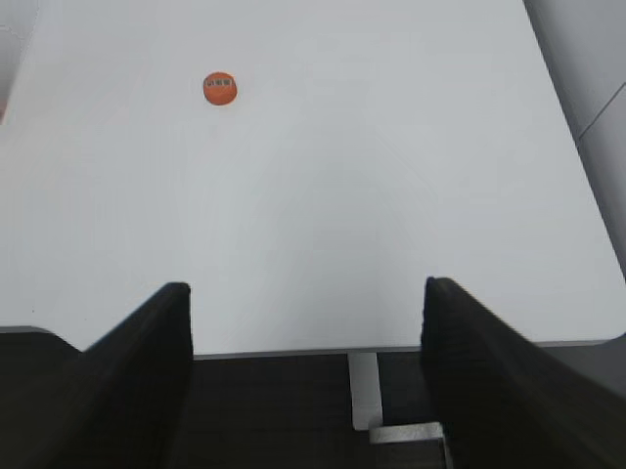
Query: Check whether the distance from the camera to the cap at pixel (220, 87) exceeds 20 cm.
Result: Yes.
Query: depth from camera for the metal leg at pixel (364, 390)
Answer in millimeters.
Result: 975 mm.
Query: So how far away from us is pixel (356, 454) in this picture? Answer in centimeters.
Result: 93.9 cm.
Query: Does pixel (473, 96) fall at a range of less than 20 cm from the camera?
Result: No.
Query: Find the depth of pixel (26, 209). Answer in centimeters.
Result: 38.6 cm.
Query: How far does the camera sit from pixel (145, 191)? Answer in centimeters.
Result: 39.7 cm.
